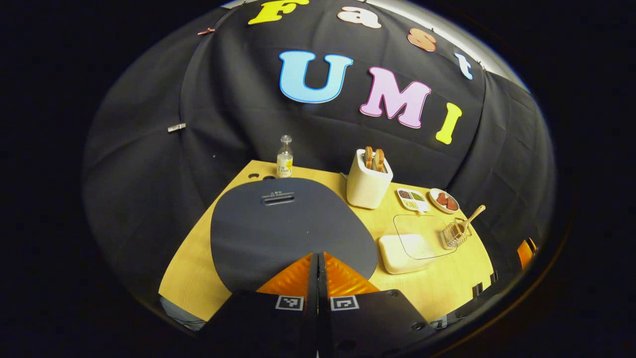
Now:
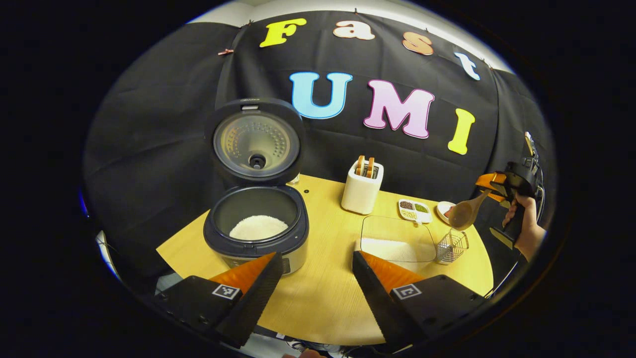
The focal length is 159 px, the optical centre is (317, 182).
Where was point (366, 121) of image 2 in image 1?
[363, 108]
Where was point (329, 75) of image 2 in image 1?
[327, 57]
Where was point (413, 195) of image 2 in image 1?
[404, 182]
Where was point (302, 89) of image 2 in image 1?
[294, 69]
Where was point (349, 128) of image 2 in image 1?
[343, 114]
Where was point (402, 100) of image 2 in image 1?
[401, 90]
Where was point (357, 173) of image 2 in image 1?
[369, 167]
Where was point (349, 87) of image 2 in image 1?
[348, 72]
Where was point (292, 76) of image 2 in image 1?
[283, 55]
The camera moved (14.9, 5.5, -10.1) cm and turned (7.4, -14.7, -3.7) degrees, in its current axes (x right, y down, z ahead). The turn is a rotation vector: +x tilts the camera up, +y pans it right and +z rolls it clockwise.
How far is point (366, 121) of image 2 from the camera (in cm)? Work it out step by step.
Same point in image 1: (363, 108)
Lens distortion: too large to triangulate
Depth by eye ≈ 70.5 cm
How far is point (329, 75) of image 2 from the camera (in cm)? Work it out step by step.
Same point in image 1: (327, 57)
Lens distortion: too large to triangulate
Depth by eye ≈ 63.9 cm
